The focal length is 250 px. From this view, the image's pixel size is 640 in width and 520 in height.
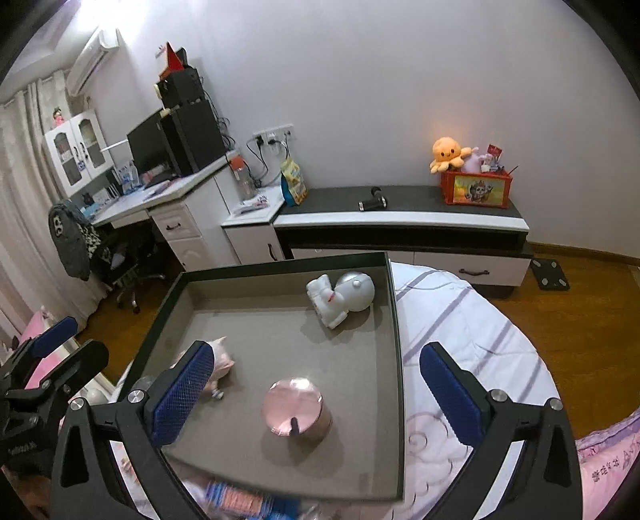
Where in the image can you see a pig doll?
[219,357]

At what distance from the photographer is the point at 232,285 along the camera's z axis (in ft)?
1.03

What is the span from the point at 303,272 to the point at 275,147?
3.810 ft

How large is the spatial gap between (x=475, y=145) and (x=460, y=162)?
25.2 centimetres

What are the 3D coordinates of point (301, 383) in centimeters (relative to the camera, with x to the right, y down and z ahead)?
(-1.0, 8.1, 17.2)

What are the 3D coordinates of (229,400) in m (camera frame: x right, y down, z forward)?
(-0.088, 0.131, 0.221)

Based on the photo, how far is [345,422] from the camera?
7.34 inches

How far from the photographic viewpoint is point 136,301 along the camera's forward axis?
5.096 feet

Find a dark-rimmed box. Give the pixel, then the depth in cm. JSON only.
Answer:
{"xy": [394, 319], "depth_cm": 20.0}

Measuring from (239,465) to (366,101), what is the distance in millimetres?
1279

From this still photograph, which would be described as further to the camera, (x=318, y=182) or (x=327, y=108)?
(x=318, y=182)

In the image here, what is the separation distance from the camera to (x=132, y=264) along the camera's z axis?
1.46 m

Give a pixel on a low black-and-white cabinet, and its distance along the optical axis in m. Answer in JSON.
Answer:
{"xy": [400, 223], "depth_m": 0.927}

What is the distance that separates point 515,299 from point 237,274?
1.28 metres

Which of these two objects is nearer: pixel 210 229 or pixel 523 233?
pixel 523 233

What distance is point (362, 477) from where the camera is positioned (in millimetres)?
145

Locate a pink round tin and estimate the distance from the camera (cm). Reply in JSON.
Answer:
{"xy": [296, 410], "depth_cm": 15.6}

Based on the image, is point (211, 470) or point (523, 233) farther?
point (523, 233)

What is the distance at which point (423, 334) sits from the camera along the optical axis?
233mm

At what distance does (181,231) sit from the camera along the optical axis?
3.558 feet

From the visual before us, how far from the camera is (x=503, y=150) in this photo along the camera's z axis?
0.84 m
